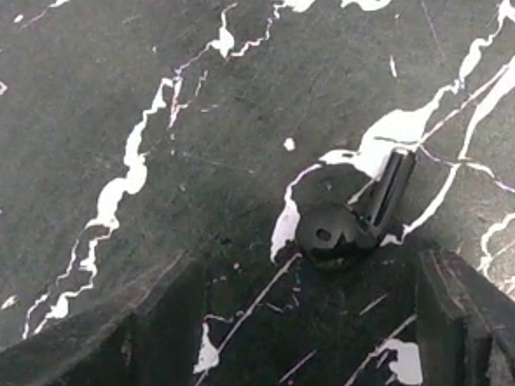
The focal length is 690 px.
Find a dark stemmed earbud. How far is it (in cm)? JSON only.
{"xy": [336, 234], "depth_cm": 15.2}
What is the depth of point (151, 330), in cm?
9.8
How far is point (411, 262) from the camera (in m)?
0.154
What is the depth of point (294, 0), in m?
0.159
